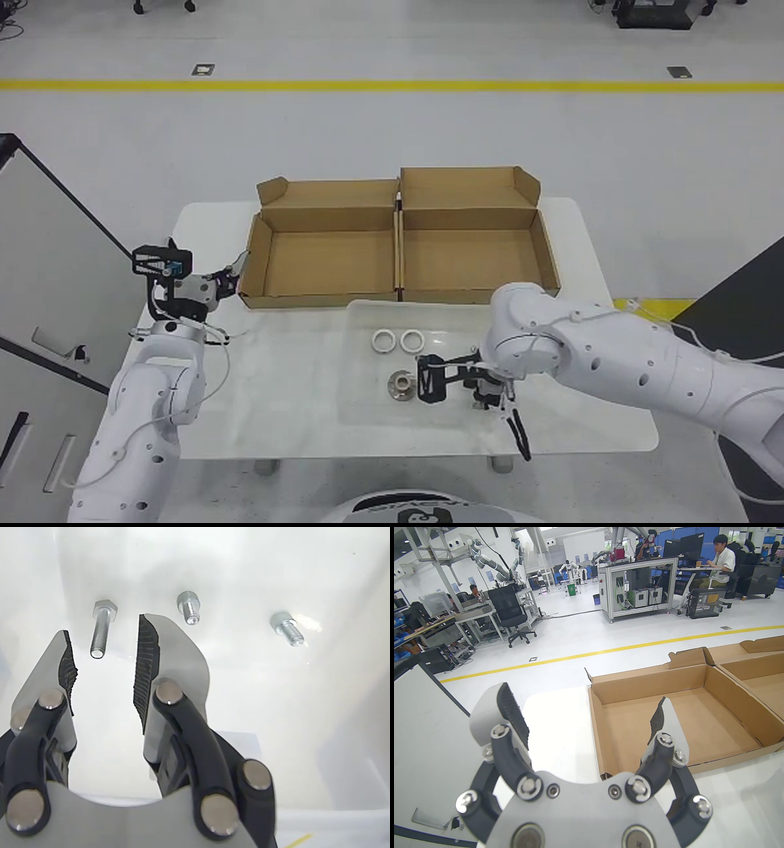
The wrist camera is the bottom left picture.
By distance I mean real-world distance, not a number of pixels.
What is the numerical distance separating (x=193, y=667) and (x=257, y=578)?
77mm

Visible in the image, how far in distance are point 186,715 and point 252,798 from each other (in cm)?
2.7

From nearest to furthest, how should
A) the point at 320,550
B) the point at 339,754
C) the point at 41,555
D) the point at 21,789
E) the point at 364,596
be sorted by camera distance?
1. the point at 21,789
2. the point at 41,555
3. the point at 320,550
4. the point at 364,596
5. the point at 339,754

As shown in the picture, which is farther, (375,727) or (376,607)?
(375,727)

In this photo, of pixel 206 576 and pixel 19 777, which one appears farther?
pixel 206 576

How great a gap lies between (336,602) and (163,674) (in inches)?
4.88

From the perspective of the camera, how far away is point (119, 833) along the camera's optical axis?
5.9 centimetres

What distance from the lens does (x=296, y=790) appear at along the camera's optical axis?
0.38 m

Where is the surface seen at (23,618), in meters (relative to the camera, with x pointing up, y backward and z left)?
(0.042, -0.139, 0.109)

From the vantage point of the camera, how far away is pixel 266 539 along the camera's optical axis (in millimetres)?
127

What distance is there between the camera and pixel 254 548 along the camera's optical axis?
5.11 inches

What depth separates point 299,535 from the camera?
0.13 meters

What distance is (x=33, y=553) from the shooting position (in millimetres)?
110

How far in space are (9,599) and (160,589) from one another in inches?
3.68

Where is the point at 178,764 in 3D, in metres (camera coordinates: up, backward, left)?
(-0.022, -0.080, 0.006)

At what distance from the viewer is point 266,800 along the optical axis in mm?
78

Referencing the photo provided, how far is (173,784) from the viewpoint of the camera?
8.3cm

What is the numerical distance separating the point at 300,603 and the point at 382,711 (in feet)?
0.43

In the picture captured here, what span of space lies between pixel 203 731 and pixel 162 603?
91mm

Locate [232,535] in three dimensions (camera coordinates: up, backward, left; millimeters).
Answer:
(74, -122, -19)

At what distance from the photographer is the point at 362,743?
10.41 inches

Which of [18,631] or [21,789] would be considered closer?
[21,789]

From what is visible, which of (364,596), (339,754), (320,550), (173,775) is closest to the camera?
(173,775)
